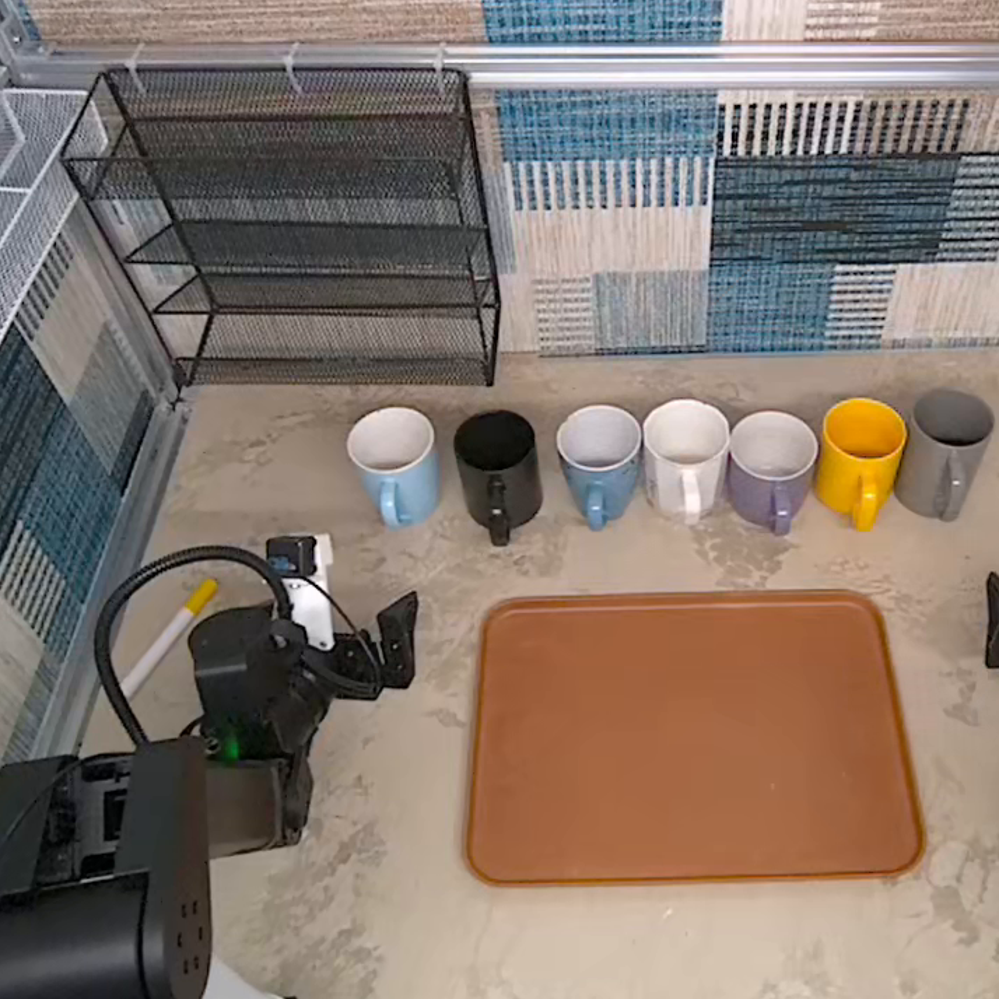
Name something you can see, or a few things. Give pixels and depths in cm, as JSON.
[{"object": "yellow mug", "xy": [862, 440], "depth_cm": 107.7}, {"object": "grey mug", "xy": [950, 430], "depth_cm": 101.6}, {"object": "blue patterned mug", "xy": [599, 447], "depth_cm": 106.3}, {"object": "white faceted mug", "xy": [687, 442], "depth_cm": 105.9}, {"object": "black mug", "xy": [497, 458], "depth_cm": 102.6}, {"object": "purple mug", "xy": [771, 459], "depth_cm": 110.2}]
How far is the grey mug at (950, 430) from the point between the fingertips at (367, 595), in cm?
56.5
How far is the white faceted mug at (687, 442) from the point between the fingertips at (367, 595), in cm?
34.1
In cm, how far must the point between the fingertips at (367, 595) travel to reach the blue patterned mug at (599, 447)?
26.9
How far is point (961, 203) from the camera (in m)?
1.125
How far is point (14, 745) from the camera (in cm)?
96.3
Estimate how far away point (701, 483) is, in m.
0.993
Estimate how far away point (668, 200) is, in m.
1.119
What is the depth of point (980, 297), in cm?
122.1
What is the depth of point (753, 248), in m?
1.162
